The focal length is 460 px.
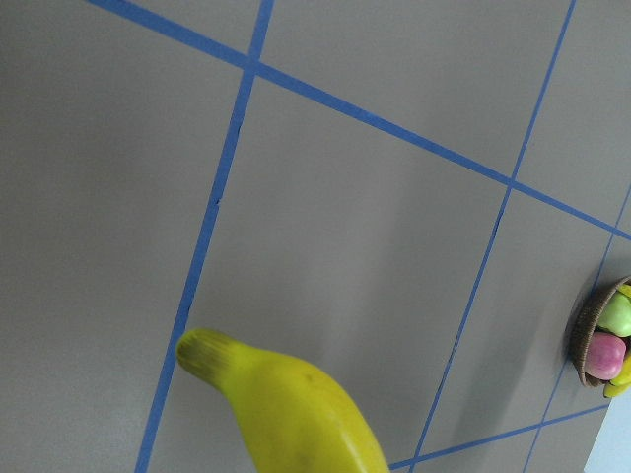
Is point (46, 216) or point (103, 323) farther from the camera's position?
point (103, 323)

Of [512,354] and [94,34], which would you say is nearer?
[94,34]

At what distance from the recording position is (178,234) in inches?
13.10

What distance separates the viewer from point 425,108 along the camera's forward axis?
0.451 m

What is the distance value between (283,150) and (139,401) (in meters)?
0.225

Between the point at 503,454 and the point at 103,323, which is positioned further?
the point at 503,454

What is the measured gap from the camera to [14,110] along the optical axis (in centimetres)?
25.4

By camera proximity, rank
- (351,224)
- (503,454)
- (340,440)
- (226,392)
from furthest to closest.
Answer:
(503,454)
(351,224)
(226,392)
(340,440)

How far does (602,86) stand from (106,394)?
733 mm

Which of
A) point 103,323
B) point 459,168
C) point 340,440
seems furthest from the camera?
point 459,168

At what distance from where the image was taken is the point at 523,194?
1.989 ft

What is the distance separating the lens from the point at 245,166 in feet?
1.146

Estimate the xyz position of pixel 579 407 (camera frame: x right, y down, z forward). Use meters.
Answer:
(0.576, 0.370, 0.995)

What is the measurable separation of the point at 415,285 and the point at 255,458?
395 millimetres

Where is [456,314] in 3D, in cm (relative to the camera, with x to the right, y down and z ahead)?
(18.2, 9.9, 59.0)

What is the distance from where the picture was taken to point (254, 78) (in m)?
0.335

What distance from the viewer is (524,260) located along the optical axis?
0.658 metres

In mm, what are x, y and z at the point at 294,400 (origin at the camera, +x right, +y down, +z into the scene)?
(-7, 51, 145)

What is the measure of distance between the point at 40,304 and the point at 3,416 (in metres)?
0.079

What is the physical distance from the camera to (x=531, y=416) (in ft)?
2.773

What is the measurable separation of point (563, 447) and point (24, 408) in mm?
1082

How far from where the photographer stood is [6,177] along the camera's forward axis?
26.1 centimetres

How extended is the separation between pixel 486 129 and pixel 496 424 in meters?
0.504
